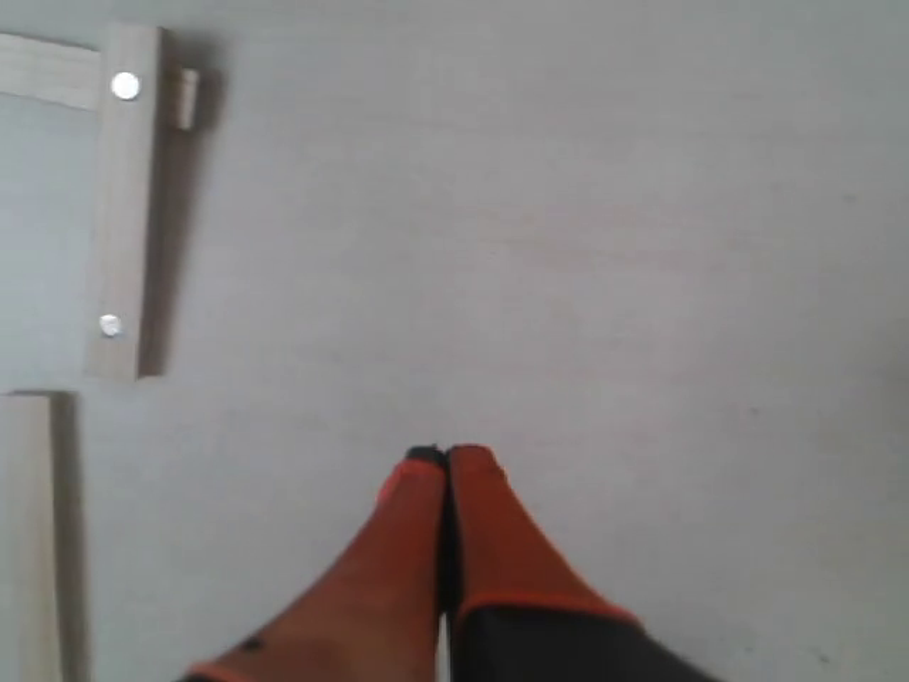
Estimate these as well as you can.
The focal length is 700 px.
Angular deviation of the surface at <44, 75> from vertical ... 83°
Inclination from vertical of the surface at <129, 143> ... 84°
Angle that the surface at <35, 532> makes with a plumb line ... 86°
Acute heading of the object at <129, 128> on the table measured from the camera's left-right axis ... 79°
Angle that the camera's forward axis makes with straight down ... 11°
